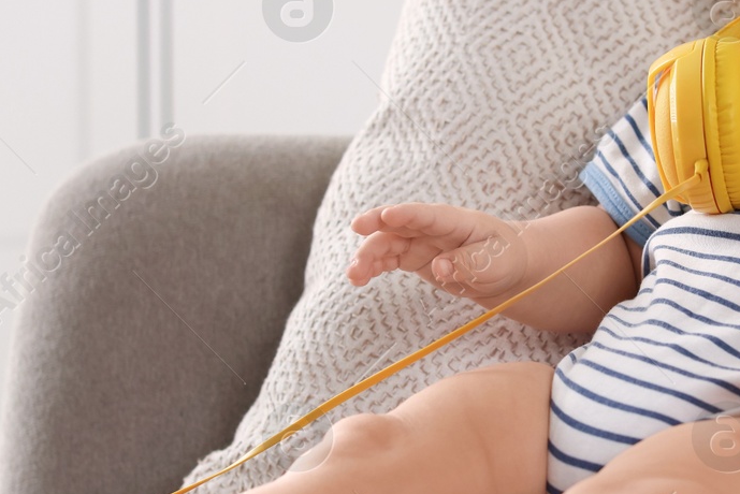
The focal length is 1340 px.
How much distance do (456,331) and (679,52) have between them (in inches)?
8.8

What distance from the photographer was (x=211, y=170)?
1.02m

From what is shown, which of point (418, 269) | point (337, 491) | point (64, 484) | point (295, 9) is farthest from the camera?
point (295, 9)

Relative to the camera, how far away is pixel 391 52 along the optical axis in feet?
3.19

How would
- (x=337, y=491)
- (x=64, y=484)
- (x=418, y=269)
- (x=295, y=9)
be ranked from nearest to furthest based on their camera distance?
(x=337, y=491) → (x=418, y=269) → (x=64, y=484) → (x=295, y=9)

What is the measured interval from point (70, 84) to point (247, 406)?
748 millimetres

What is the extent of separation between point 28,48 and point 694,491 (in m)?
1.20

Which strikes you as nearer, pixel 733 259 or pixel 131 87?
pixel 733 259

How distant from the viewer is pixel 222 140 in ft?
3.46

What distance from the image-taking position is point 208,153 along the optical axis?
1033 millimetres

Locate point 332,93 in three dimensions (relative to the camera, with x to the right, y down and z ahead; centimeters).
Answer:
(-4, -19, 165)

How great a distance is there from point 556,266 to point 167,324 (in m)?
0.31

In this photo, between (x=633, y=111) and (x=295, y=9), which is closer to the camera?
(x=633, y=111)

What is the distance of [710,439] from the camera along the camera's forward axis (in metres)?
0.64

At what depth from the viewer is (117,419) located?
3.18 ft

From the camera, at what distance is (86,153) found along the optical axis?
1614 mm

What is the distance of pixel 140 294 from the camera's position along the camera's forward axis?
0.99 meters

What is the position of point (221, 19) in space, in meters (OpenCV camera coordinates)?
(-0.18, -0.27, 1.63)

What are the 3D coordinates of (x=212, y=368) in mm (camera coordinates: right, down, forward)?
(-113, 88, 987)

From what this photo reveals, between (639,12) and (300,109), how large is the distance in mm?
799

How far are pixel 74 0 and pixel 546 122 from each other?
0.89m

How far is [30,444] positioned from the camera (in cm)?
97
